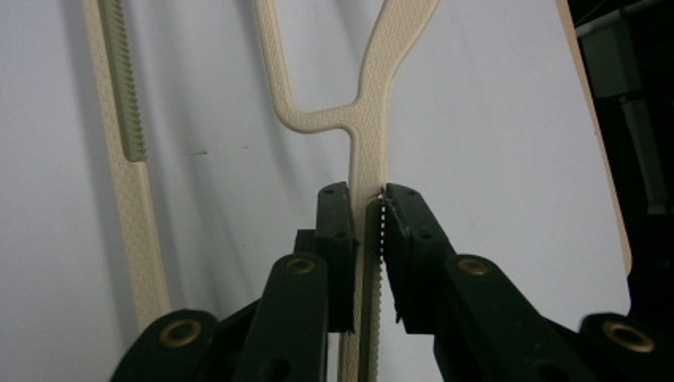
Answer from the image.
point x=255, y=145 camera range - 16 cm
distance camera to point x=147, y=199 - 11 cm
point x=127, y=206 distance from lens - 11 cm
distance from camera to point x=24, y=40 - 12 cm
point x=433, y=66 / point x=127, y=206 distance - 20 cm
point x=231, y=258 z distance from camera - 14 cm
